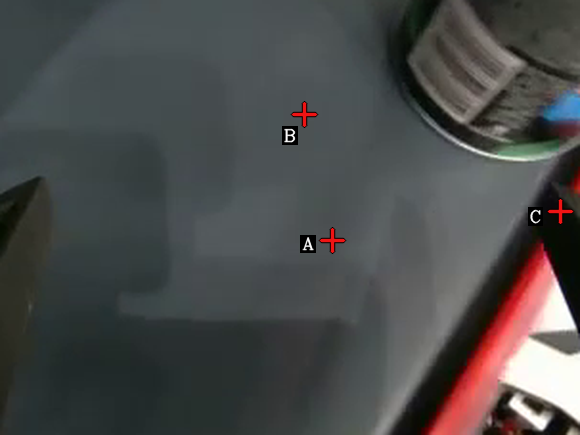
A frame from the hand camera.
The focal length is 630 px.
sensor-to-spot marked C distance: 12.2cm
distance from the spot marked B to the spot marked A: 3.8cm
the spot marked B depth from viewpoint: 18.3cm
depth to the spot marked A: 17.2cm
